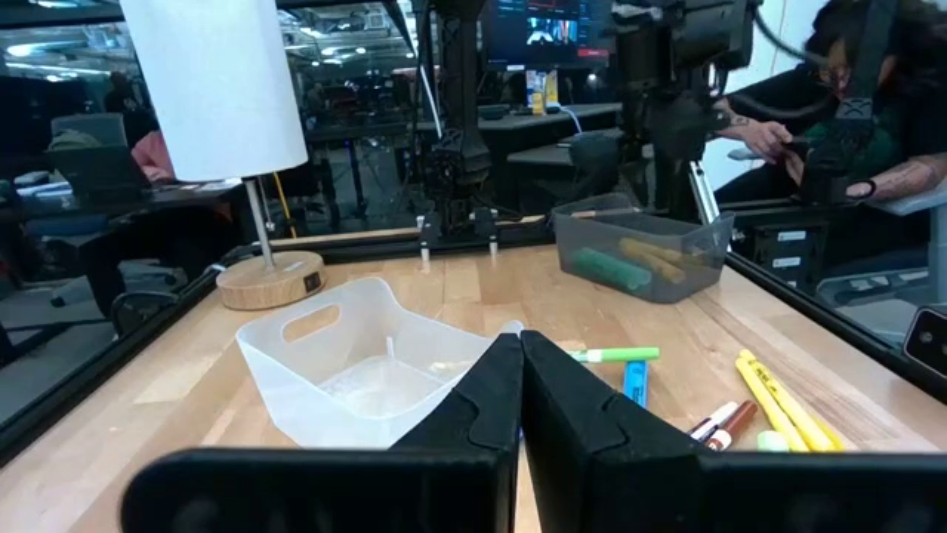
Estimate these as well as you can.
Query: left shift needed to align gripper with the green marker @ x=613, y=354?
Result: No.
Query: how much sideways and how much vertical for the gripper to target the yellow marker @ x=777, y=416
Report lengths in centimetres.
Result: Right by 20.4 cm / down by 15.8 cm.
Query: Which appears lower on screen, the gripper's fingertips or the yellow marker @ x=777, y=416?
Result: The yellow marker @ x=777, y=416.
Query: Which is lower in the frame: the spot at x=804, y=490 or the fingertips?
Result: The spot at x=804, y=490.
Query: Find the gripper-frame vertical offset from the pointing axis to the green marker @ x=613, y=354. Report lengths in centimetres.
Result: Down by 15.3 cm.
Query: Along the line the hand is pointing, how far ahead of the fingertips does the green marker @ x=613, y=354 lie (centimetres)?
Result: 26.8 cm.
